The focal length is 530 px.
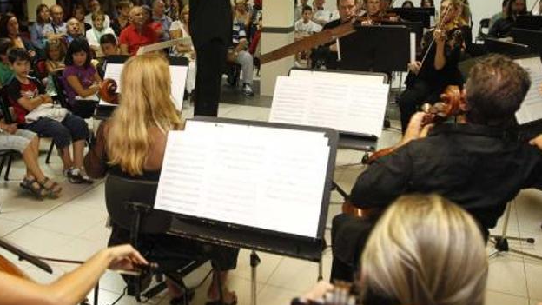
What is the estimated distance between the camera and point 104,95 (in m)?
3.94

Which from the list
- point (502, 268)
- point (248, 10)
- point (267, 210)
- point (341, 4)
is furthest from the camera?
point (248, 10)

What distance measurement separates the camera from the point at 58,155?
496 cm

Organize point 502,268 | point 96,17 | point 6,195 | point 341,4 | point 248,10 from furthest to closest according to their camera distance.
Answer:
point 248,10
point 96,17
point 341,4
point 6,195
point 502,268

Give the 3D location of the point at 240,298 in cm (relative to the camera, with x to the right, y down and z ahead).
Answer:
(-16, 77, 278)

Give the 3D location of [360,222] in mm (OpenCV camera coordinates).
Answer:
(360, 279, 2157)

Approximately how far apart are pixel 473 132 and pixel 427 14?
19.6 ft

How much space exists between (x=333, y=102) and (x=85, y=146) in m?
2.40

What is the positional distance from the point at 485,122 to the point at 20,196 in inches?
134

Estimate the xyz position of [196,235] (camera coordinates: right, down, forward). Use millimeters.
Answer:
(-282, 316, 2007)

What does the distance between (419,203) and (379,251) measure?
0.13m

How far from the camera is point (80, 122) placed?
14.3ft

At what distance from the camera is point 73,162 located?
14.6 ft

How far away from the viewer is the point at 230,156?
199 centimetres

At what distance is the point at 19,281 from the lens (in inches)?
48.9

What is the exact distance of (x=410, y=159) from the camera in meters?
1.92

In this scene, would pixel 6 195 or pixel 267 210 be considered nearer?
pixel 267 210

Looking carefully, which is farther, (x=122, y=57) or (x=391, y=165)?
(x=122, y=57)

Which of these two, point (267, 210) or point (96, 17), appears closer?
point (267, 210)

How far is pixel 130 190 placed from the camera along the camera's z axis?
2.25 metres

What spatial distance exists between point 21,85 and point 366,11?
12.2ft

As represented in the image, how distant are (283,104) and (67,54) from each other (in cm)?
268

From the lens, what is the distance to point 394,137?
5.45m
